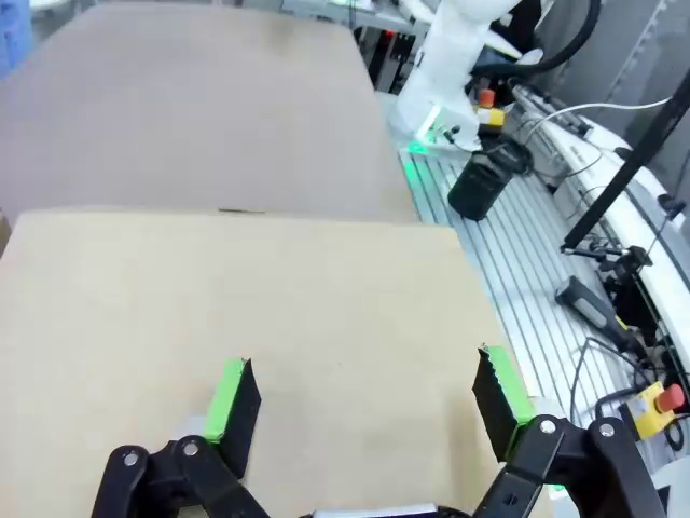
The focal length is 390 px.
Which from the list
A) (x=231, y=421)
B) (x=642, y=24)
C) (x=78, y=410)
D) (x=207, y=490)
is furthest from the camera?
(x=642, y=24)

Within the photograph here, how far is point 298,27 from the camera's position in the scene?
27.45 inches

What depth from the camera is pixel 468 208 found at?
2.185 feet

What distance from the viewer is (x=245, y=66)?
20.46 inches

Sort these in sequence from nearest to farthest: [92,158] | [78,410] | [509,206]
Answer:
[78,410], [92,158], [509,206]

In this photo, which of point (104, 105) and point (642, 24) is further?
point (642, 24)

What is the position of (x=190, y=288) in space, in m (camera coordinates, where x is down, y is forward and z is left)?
(0.011, 0.174, 0.073)

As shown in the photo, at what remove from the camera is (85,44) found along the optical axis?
469 millimetres

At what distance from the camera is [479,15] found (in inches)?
22.49

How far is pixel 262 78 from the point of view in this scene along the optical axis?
508 mm

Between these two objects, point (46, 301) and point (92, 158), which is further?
point (92, 158)

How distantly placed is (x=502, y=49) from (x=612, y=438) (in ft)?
7.24

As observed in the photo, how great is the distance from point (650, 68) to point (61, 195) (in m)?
3.24

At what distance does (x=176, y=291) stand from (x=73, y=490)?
0.10 m

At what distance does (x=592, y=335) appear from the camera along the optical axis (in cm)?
57.5

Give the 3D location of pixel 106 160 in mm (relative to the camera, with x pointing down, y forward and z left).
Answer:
(-103, 328, 236)

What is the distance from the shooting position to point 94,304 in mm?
154

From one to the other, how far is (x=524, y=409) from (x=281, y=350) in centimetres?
10.6

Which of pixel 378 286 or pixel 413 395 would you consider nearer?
pixel 413 395

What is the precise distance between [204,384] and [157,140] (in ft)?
1.03

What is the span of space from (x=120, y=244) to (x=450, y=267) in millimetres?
190

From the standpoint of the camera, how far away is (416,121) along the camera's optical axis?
0.76 metres

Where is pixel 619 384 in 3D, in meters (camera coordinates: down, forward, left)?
(0.200, 0.519, -0.458)
